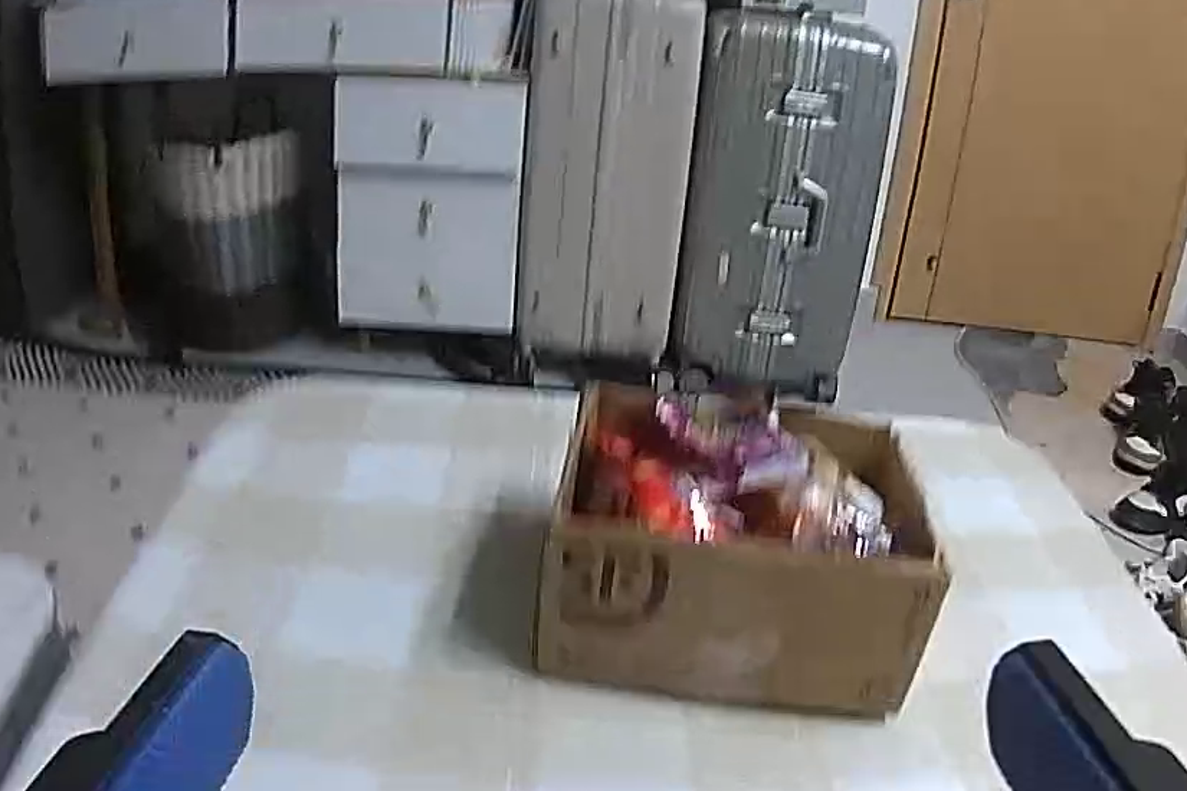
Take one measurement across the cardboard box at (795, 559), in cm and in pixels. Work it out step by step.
Physical size ≈ 23.9 cm
Edge pixels: (549, 530), (948, 577)
Size in pixels = sqrt((948 - 549)^2 + (577 - 530)^2) = 402 px
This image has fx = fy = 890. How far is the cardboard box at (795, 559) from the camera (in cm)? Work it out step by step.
Depth = focal length * physical size / size in pixels = 890 * 23.9 / 402 = 52.9 cm
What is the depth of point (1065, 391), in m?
2.272
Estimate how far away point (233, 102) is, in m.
1.892
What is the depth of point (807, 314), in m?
1.958
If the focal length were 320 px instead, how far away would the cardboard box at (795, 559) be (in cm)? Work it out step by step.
Depth = focal length * physical size / size in pixels = 320 * 23.9 / 402 = 19.0 cm
